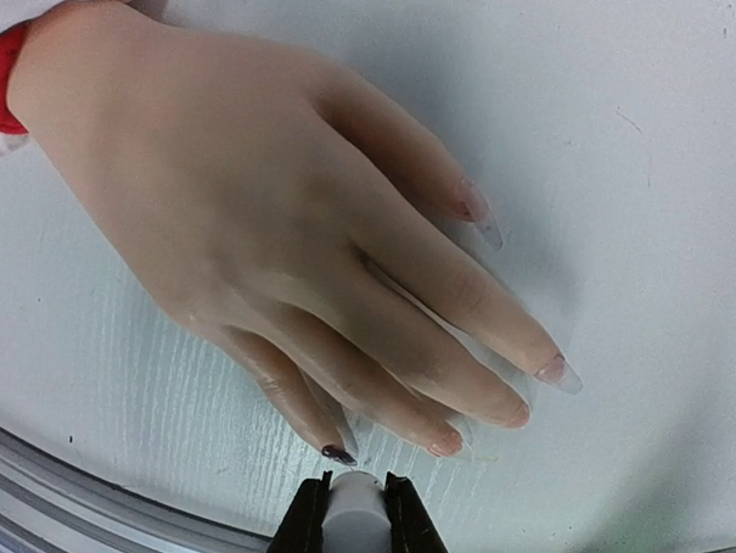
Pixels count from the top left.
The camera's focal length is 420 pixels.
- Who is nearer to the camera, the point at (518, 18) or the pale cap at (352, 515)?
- The pale cap at (352, 515).
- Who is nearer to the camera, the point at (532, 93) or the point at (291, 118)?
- The point at (291, 118).
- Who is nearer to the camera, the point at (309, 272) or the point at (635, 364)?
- The point at (309, 272).
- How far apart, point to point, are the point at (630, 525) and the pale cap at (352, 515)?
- 16.9 centimetres.
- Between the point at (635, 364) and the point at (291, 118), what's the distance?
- 15.2 centimetres.
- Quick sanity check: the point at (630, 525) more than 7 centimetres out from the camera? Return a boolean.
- True
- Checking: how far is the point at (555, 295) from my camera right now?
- 13.7 centimetres.
